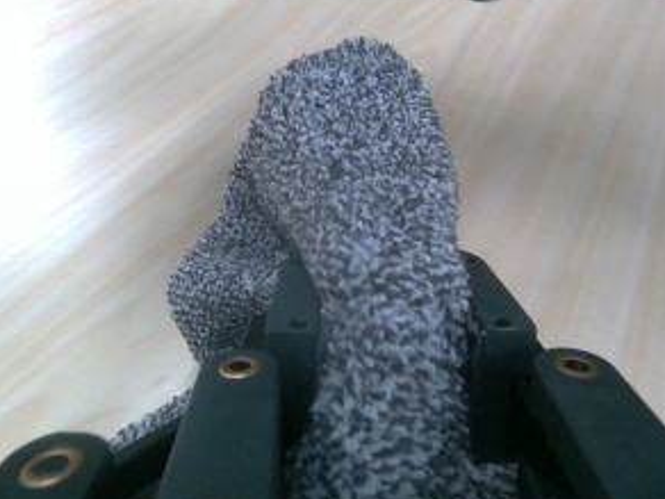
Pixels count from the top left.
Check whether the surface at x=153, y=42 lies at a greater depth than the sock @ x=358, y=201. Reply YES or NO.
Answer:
YES
